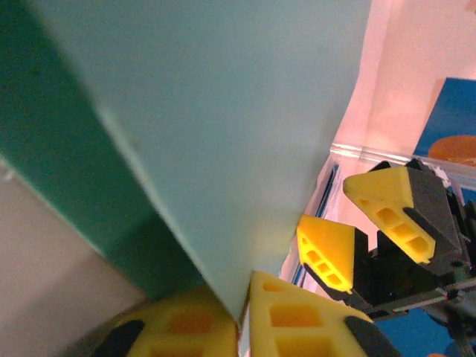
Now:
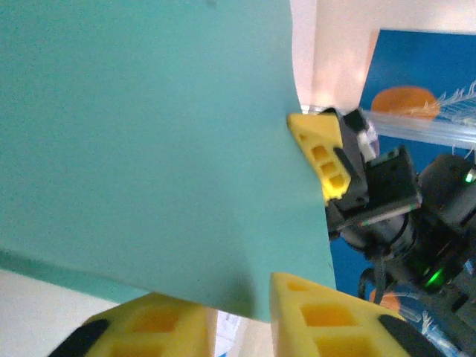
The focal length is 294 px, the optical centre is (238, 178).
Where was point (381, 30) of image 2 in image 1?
[448, 79]
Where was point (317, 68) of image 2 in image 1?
[374, 111]
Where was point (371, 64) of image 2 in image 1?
[433, 111]
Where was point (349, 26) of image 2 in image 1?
[414, 73]
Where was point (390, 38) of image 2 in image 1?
[457, 87]
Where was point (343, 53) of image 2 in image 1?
[404, 99]
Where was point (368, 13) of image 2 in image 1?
[435, 61]
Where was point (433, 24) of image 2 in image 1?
out of view
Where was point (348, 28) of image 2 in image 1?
[412, 75]
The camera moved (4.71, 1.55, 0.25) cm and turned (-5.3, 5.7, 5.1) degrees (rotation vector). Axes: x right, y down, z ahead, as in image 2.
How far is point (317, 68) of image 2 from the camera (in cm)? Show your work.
Same point in image 1: (374, 111)
Lens distortion: small
With the camera's turn undone = (374, 111) rotated by (5.3, -5.7, -5.1) degrees = (336, 74)
Shift in x = 336 - 317 = 19 px
Pixels from centre = 336 - 238 = 98 px
Depth = (focal length * move right - pixels from centre * move ahead) / shift = (294 * 4.71 - 98 * 0.25) / 19 = (1384.74 - 24.5) / 19 = 1360.24 / 19 = 71.6 cm
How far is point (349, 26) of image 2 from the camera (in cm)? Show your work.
Same point in image 1: (414, 73)
Lens distortion: small
With the camera's turn undone = (414, 73) rotated by (5.3, -5.7, -5.1) degrees = (372, 34)
Shift in x = 372 - 349 = 23 px
Pixels from centre = 372 - 238 = 134 px
Depth = (focal length * move right - pixels from centre * move ahead) / shift = (294 * 4.71 - 134 * 0.25) / 23 = (1384.74 - 33.5) / 23 = 1351.24 / 23 = 58.7 cm
